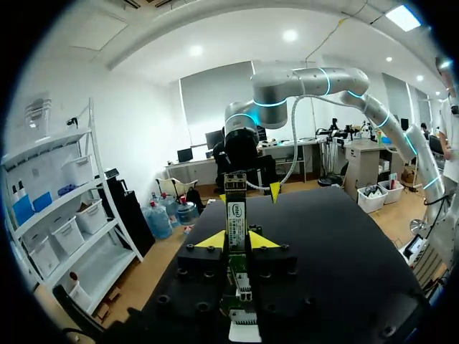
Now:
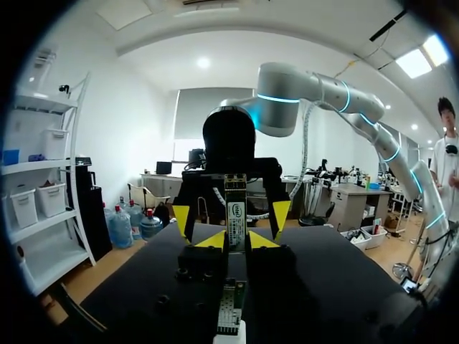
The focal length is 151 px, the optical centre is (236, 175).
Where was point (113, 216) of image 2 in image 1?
[150, 212]
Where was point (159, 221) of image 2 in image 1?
[193, 205]
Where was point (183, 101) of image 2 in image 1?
[187, 88]
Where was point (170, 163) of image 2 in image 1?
[190, 149]
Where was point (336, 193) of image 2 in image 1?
[349, 151]
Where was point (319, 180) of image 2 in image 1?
[332, 139]
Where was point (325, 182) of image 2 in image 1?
[338, 140]
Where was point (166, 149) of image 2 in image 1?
[182, 136]
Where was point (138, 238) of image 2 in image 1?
[176, 225]
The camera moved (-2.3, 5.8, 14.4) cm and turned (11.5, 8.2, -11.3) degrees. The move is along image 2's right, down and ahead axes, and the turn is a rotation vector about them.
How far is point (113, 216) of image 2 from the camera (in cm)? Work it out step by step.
Match in image 1: (150, 212)
Lens distortion: too large to triangulate
Depth ≈ 119.7 cm
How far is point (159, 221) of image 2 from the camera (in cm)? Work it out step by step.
Match in image 1: (193, 205)
Lens distortion: too large to triangulate
Depth ≈ 136.8 cm
